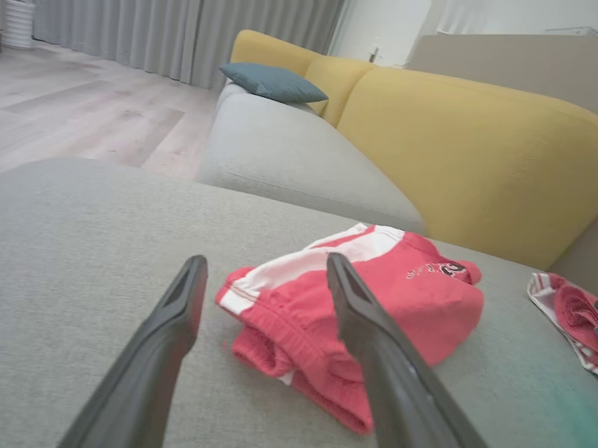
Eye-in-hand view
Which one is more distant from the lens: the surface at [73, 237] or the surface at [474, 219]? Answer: The surface at [474, 219].
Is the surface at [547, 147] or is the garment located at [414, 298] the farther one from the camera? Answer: The surface at [547, 147].
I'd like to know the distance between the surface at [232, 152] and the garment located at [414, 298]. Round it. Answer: Around 0.56 m.
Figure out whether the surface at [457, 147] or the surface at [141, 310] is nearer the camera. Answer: The surface at [141, 310].
